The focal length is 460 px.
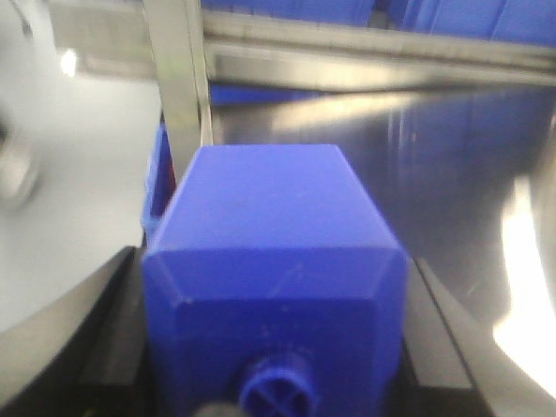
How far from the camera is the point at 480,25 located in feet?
2.100

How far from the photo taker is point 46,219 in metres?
1.603

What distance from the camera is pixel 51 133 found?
2020mm

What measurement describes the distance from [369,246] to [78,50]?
0.581 meters

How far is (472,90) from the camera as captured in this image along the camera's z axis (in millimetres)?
644

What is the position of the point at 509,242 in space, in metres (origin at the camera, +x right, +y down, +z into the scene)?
(0.197, 0.028, 0.408)

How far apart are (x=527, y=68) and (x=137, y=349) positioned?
0.723 meters

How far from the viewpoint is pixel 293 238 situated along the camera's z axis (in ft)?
0.255

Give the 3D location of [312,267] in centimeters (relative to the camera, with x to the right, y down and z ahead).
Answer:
(0.5, 0.9, 7.3)

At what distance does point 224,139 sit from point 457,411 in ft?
1.635

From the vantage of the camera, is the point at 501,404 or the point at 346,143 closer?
the point at 501,404

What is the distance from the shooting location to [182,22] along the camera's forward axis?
0.500 meters

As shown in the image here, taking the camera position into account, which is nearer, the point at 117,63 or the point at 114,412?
the point at 114,412

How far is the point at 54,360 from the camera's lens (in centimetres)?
6.8

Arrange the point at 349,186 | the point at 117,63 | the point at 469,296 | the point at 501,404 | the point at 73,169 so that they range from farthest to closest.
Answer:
the point at 73,169 → the point at 117,63 → the point at 469,296 → the point at 349,186 → the point at 501,404

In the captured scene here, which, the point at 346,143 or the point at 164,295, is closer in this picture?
the point at 164,295

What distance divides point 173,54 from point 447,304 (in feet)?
1.625

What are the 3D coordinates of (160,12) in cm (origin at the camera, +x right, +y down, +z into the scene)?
(-12.7, -21.2, 48.9)

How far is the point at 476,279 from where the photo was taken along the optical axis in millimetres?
374

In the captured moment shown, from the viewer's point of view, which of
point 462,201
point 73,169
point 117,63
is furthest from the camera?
point 73,169

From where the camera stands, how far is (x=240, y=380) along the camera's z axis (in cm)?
7.8

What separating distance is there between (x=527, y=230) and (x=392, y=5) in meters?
0.408

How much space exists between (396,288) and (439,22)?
65.3 centimetres
